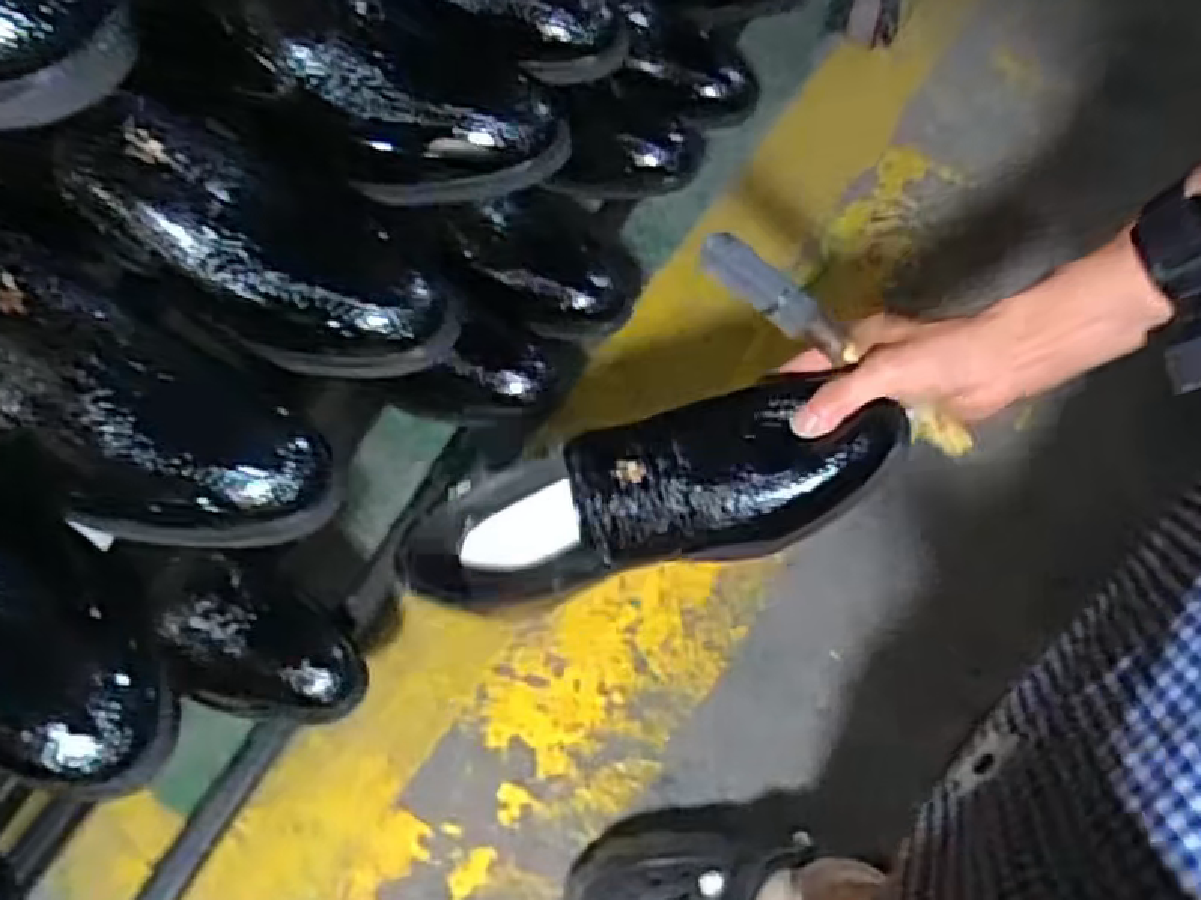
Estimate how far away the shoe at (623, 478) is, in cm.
56.6
